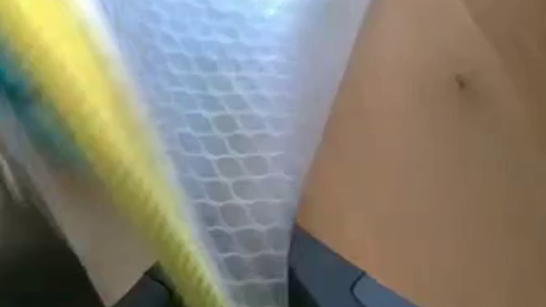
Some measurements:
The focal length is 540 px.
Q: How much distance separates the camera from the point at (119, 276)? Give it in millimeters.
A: 151
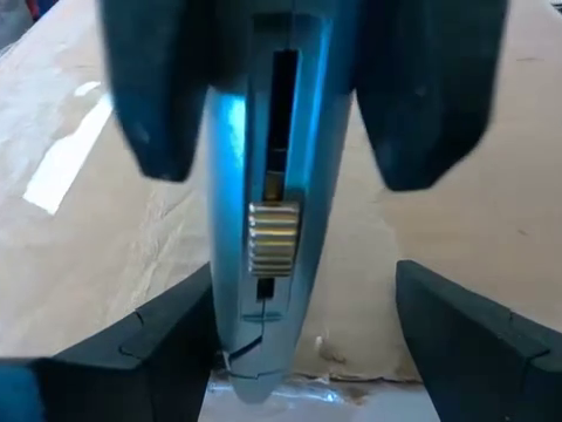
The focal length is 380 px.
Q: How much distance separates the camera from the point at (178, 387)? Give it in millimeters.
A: 69
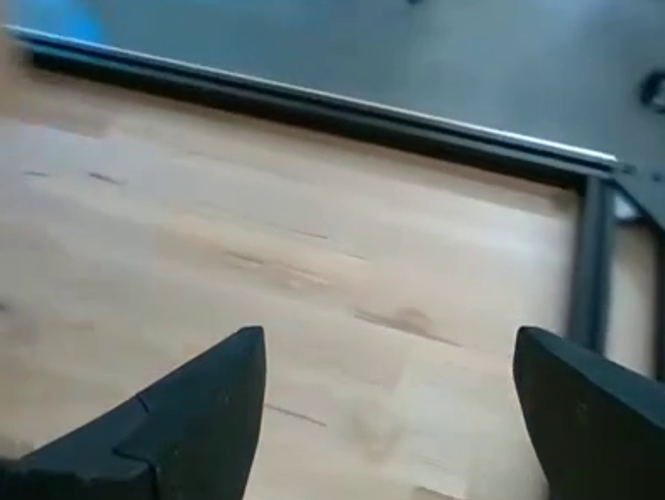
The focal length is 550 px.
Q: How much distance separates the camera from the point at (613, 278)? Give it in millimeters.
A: 364
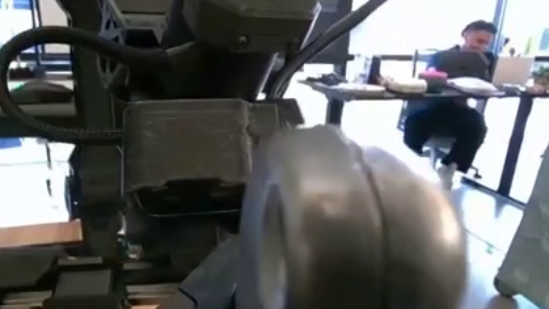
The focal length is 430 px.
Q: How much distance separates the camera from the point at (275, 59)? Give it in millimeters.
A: 193
